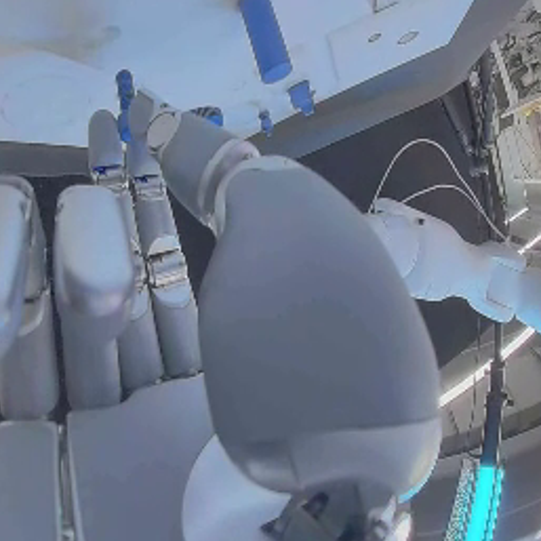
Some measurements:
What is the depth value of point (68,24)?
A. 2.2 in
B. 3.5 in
B.

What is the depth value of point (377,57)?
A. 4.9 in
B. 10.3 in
B.

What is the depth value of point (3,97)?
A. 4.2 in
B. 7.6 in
A.

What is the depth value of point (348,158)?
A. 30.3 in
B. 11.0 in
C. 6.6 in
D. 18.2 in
A.

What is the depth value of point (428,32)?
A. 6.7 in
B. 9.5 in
B.

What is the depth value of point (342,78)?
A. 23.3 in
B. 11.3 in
B.

